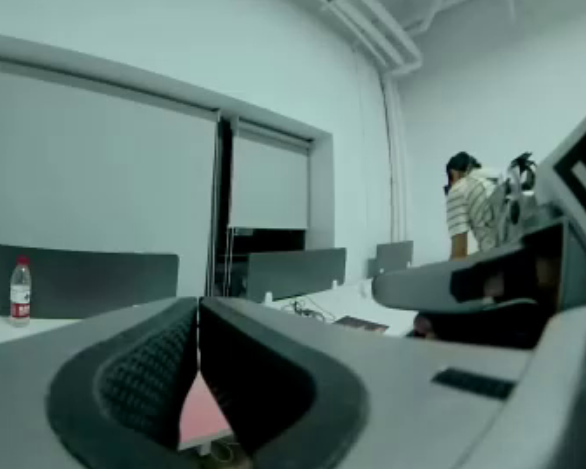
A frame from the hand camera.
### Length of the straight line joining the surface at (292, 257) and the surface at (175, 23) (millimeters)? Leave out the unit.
1284

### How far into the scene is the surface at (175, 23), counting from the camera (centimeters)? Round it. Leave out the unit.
87

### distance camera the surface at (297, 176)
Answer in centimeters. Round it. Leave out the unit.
179

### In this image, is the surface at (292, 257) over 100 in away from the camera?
No.

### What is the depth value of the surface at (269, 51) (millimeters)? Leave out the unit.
1348

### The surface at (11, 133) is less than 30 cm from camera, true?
No.

